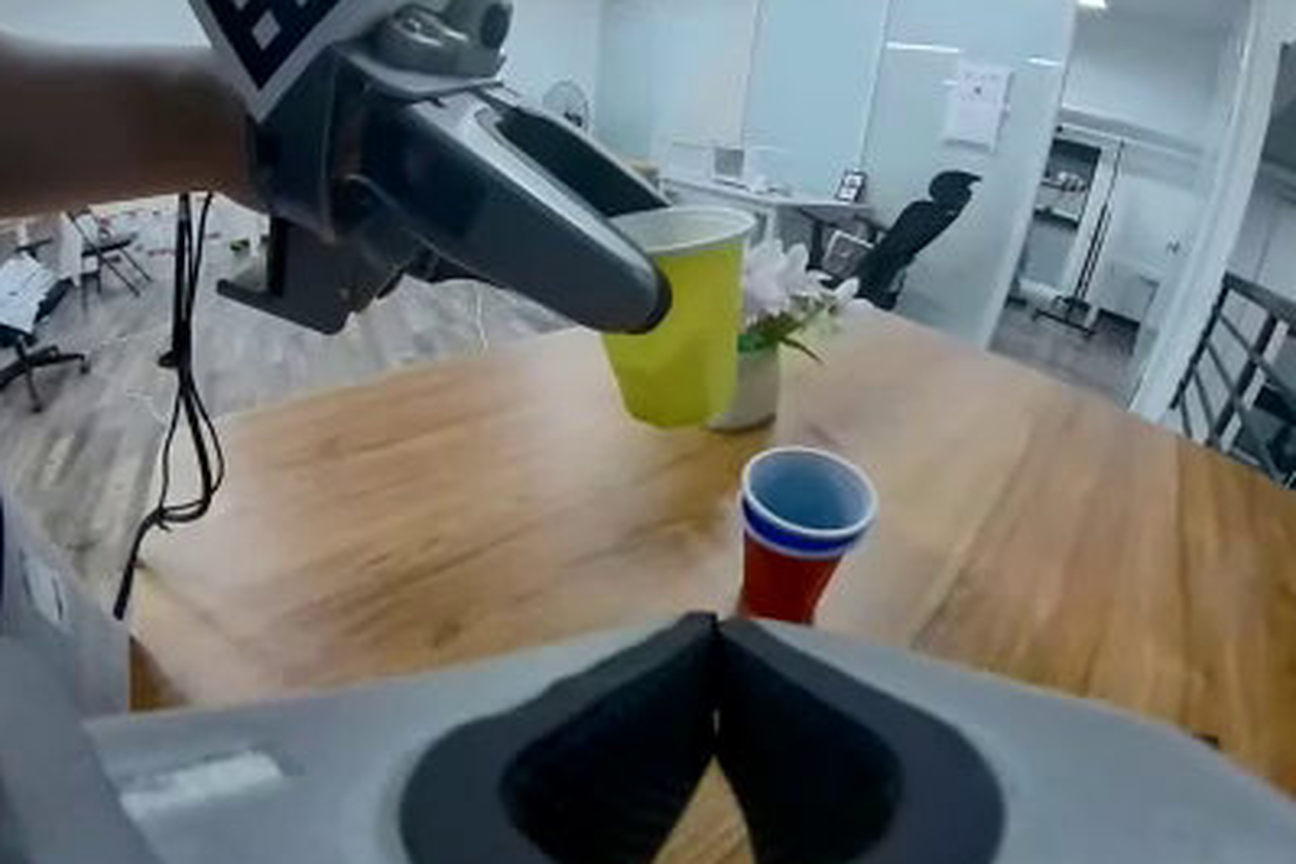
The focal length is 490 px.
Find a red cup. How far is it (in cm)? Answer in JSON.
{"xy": [800, 531], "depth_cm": 23.9}
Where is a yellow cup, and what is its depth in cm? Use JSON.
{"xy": [686, 319], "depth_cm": 16.7}
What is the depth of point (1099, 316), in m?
3.851
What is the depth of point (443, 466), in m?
0.378
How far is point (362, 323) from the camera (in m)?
2.310
